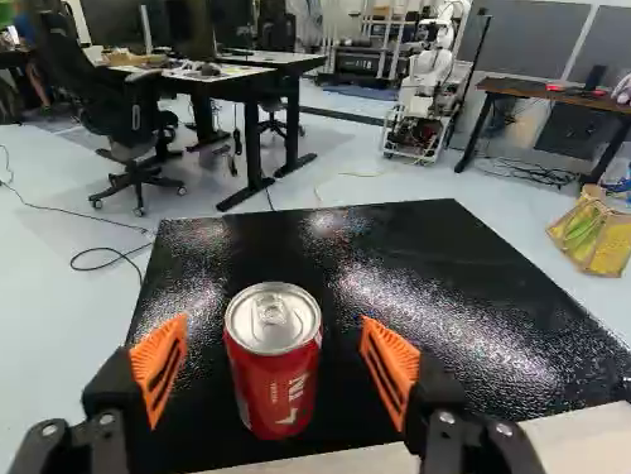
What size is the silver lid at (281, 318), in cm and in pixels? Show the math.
Real size ≈ 5.3 cm
Endpoints: (225, 318), (319, 318)
Size in pixels = 319 − 225 = 94 px
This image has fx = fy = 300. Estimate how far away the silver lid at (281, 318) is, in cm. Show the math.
Depth = focal length × real size / size in pixels = 300 × 5.3 / 94 = 16.9 cm
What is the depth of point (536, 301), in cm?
32.1
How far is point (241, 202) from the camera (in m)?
2.128
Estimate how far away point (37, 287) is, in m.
1.462
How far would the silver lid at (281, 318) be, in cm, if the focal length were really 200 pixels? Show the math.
Depth = focal length × real size / size in pixels = 200 × 5.3 / 94 = 11.3 cm
